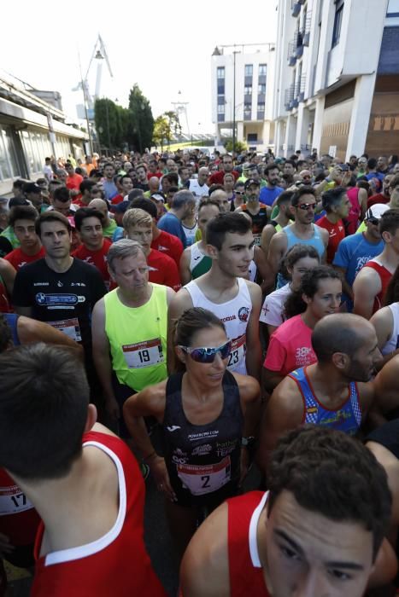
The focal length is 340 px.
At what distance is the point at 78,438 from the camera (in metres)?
1.12

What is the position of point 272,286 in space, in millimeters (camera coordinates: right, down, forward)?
(997, -170, 4691)

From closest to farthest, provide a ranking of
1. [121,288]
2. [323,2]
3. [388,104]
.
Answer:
[121,288] → [388,104] → [323,2]

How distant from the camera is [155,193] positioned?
24.8 feet

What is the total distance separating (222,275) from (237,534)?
6.13ft

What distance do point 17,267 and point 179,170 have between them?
9.17m

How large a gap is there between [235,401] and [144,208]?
342 cm

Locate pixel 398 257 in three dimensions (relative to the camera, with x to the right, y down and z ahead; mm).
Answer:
(1813, -377, 3111)

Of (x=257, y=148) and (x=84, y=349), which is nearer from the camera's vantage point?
(x=84, y=349)

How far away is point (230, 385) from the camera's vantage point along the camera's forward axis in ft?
6.77

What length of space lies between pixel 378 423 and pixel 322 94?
2830 cm

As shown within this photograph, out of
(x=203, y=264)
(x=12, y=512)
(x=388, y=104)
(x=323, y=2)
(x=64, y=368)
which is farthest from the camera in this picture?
(x=323, y=2)

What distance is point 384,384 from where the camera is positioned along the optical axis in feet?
6.94

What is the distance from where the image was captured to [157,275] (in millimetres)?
3801

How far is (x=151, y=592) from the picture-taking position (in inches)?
48.8

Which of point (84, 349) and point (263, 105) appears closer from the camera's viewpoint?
point (84, 349)

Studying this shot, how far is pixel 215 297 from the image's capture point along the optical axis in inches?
109

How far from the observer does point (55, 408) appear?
3.51ft

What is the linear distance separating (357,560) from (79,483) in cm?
84

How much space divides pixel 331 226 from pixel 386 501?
462 cm

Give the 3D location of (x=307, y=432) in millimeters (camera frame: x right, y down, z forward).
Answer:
(347, 434, 1102)

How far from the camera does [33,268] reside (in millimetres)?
3168

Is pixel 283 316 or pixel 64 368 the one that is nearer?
pixel 64 368
